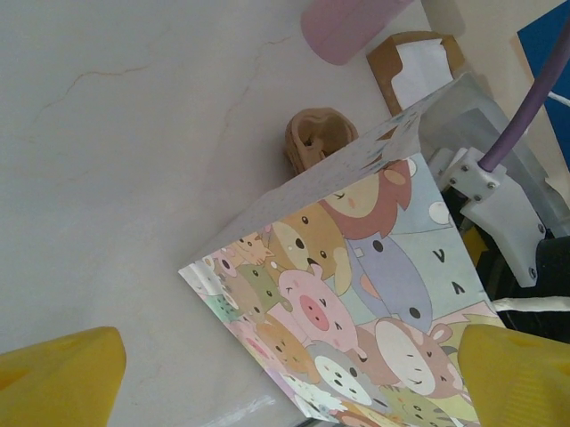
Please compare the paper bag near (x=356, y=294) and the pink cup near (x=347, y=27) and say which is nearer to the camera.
The paper bag
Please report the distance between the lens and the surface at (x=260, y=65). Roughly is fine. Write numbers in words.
Four hundred seventy-eight millimetres
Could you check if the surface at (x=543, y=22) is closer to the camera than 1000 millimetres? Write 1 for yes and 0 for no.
1
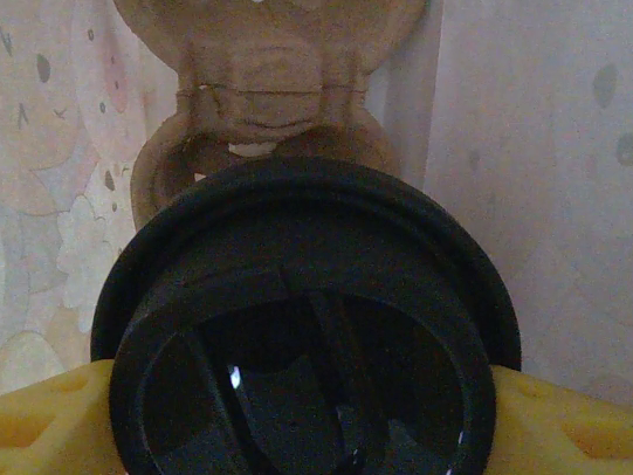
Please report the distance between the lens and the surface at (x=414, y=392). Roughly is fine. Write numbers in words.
Seventy-nine millimetres
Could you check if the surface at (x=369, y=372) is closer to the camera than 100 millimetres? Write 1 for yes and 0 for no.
1
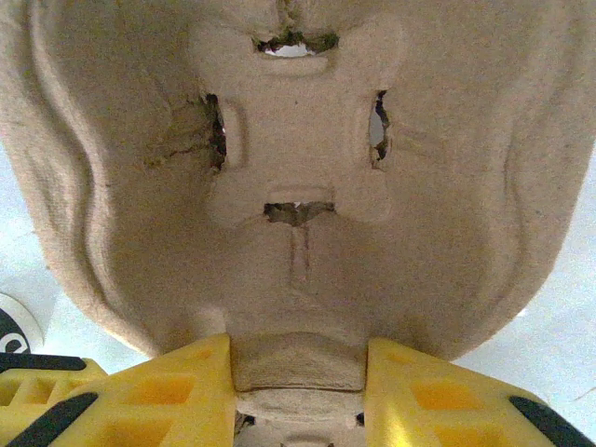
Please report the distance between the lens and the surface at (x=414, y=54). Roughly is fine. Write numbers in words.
Seventy-seven millimetres
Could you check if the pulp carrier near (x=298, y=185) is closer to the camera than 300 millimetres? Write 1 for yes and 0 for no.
1
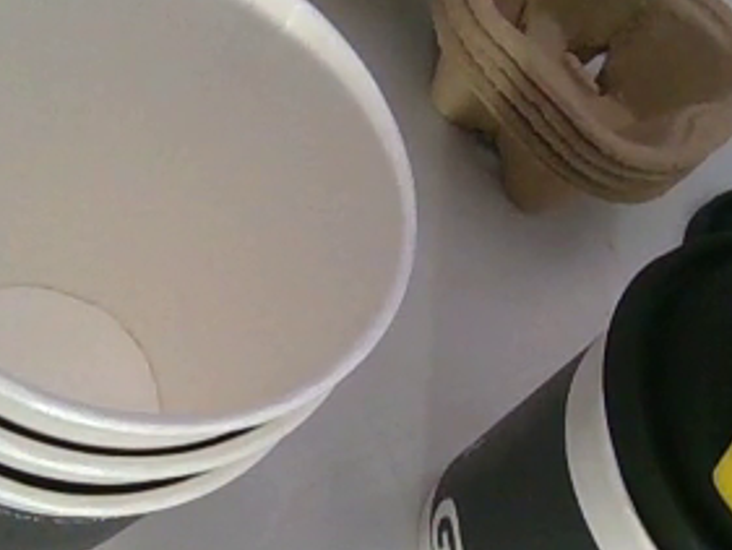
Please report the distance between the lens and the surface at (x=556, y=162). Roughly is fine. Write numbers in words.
Three hundred thirty millimetres
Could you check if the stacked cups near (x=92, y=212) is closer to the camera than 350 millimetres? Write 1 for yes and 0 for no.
1
